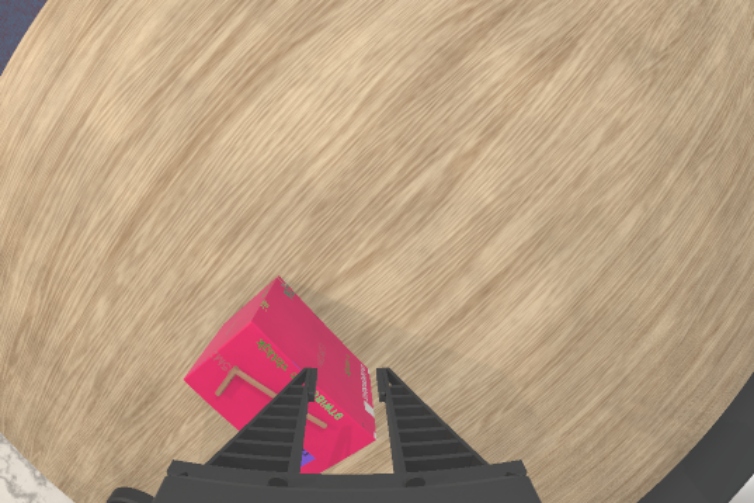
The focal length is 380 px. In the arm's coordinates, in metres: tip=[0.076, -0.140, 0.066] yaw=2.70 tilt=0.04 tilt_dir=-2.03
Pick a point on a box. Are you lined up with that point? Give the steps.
Box: at (275, 361)
Where the gripper would land: (346, 289)
Gap right in the picture: about -0.036 m
Gap up in the picture: about -0.011 m
Picture right, in the arm's axes = (cos(yaw), sin(yaw)) = (cos(2.70), sin(2.70)) = (-0.904, 0.427)
Picture up, in the arm's axes = (-sin(yaw), cos(yaw)) = (-0.427, -0.904)
Move = gap right * picture right + gap up * picture up = -0.036 * (-0.904, 0.427) + (-0.011) * (-0.427, -0.904) = (0.037, -0.005) m
New position = tip + move = (0.076, -0.140) + (0.037, -0.005) = (0.113, -0.145) m
Length of the move = sqrt(0.037^2 + (-0.005)^2) = 0.037 m
Lined up (within 0.02 m)? 0.037 >= 0.02, so no
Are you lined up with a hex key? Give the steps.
Hex key: at (260, 387)
Where the gripper would land: (346, 289)
Gap right in the picture: about -0.044 m
Gap up in the picture: about -0.025 m
Picture right, in the arm's axes = (cos(yaw), sin(yaw)) = (cos(2.70), sin(2.70)) = (-0.904, 0.427)
Picture up, in the arm's axes = (-sin(yaw), cos(yaw)) = (-0.427, -0.904)
Move = gap right * picture right + gap up * picture up = -0.044 * (-0.904, 0.427) + (-0.025) * (-0.427, -0.904) = (0.050, 0.004) m
New position = tip + move = (0.076, -0.140) + (0.050, 0.004) = (0.126, -0.136) m
Length of the move = sqrt(0.050^2 + 0.004^2) = 0.050 m
Lined up (within 0.02 m)? 0.050 >= 0.02, so no
